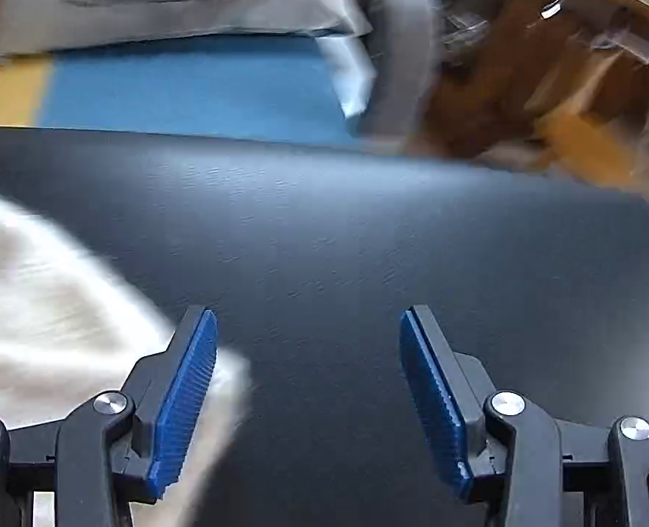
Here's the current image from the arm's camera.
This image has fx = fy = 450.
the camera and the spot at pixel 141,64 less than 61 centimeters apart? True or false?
True

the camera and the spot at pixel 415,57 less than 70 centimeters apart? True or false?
True

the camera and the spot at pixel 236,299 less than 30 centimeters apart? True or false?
True

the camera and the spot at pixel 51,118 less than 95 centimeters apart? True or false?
True

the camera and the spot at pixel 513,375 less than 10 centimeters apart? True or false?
False

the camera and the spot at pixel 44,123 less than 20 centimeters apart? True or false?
False

